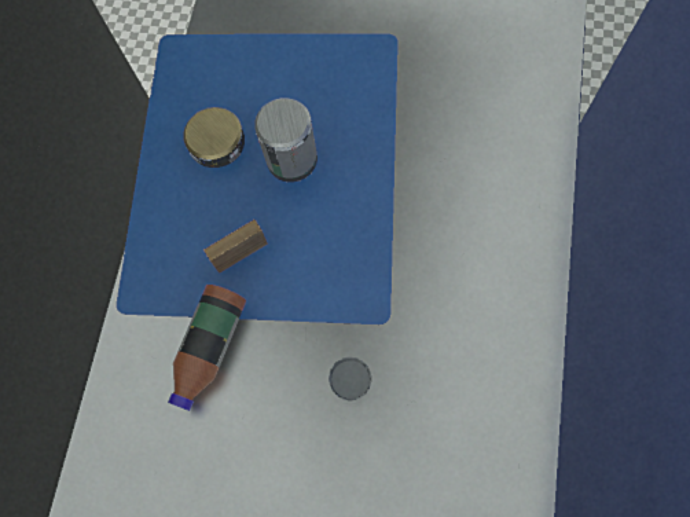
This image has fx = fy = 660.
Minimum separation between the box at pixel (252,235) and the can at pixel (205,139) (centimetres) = 11.9
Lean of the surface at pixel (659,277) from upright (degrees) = 0
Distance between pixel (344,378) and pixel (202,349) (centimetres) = 18.5
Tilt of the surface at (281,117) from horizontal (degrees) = 0
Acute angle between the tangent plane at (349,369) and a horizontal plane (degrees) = 2
